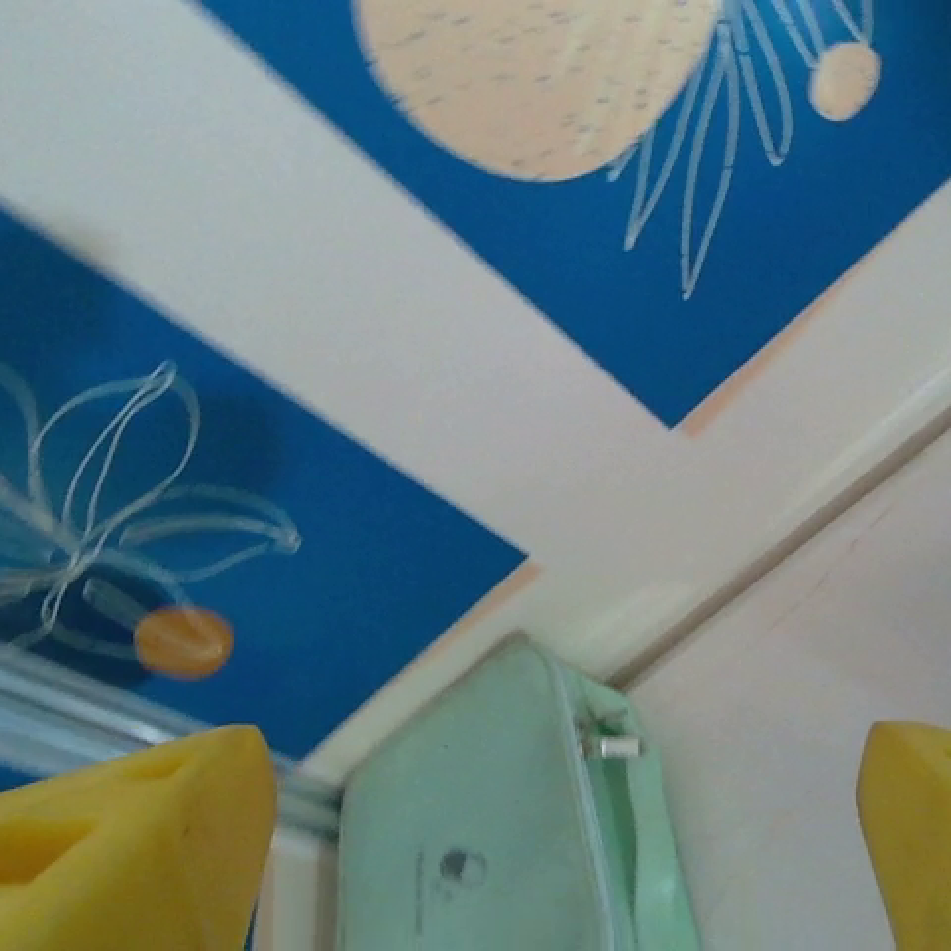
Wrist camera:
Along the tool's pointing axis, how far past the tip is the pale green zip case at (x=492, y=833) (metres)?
0.255 m
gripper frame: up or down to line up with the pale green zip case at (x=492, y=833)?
Down
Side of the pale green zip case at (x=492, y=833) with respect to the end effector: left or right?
Left
